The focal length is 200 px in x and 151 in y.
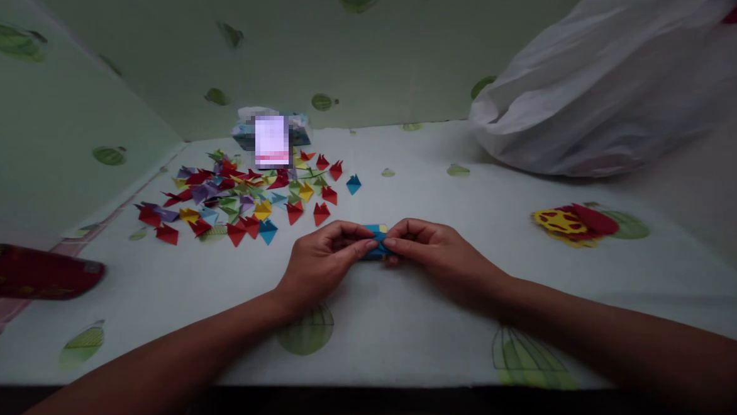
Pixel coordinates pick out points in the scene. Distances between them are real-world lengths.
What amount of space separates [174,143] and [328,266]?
2.224ft

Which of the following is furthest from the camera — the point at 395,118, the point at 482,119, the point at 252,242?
the point at 395,118

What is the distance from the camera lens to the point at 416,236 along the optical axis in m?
0.240

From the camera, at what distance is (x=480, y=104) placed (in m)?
0.324

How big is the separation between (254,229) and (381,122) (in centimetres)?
49.3

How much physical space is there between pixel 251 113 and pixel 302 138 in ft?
0.477

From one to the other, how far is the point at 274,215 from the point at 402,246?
232mm

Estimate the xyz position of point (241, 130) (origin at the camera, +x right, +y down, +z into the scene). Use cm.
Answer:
(-29.4, -23.6, 43.1)

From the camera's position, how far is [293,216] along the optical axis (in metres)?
0.324

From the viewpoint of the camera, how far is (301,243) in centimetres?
19.1

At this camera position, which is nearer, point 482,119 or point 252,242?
point 252,242

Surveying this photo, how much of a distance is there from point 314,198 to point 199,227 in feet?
0.660

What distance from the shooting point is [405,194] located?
1.189 feet

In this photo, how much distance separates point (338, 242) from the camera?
23.2cm

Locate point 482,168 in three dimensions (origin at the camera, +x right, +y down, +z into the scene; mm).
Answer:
(221, -100, 410)

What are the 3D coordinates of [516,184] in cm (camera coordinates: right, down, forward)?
(26.1, -5.4, 37.6)

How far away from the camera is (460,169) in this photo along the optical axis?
40.8 cm

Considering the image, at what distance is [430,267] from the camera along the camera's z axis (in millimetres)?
193

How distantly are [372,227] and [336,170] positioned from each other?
187mm

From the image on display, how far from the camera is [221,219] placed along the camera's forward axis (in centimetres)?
32.2

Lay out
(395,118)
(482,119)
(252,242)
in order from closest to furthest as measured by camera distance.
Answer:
1. (252,242)
2. (482,119)
3. (395,118)
